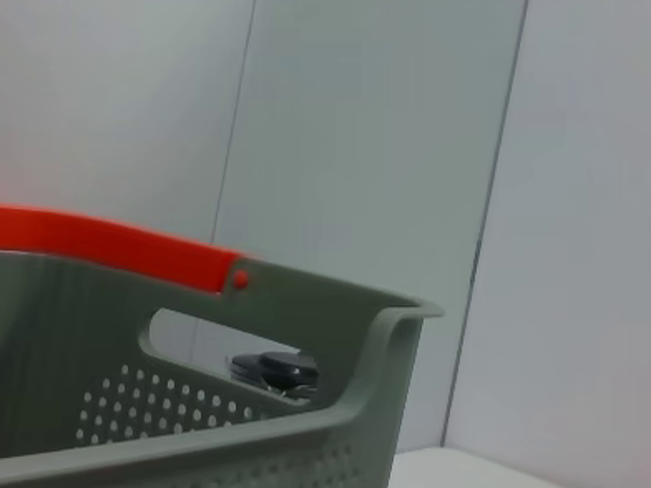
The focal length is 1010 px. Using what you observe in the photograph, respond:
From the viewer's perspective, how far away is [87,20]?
1.863 feet

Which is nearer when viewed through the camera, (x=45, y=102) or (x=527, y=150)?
(x=45, y=102)

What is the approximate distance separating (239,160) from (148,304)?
7.56 inches

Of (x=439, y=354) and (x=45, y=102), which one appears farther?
(x=439, y=354)

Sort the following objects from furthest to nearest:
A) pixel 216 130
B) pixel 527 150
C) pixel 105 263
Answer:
pixel 527 150 > pixel 216 130 > pixel 105 263

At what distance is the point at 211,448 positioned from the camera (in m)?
0.292

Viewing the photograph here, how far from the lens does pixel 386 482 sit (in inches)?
16.48

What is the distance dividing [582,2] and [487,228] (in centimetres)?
22.7

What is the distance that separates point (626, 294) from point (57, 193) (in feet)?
1.836

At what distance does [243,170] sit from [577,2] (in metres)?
0.417

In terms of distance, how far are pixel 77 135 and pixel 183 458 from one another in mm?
337

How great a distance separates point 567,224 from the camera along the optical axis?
3.155 feet

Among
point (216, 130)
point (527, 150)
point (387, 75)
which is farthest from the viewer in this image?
point (527, 150)

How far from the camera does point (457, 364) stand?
1017 millimetres

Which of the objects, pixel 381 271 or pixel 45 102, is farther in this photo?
pixel 381 271

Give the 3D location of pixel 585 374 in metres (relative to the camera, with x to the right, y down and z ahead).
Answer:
(0.235, 0.118, 0.957)

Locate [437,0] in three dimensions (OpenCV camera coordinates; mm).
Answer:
(94, -204, 851)

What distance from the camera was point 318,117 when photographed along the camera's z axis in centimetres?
75.8

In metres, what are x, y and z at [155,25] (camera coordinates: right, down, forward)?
(-0.104, -0.134, 0.610)

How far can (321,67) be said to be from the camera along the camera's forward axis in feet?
2.454

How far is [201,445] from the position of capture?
288 mm

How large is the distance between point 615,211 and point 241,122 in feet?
1.332

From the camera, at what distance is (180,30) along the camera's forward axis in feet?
2.059
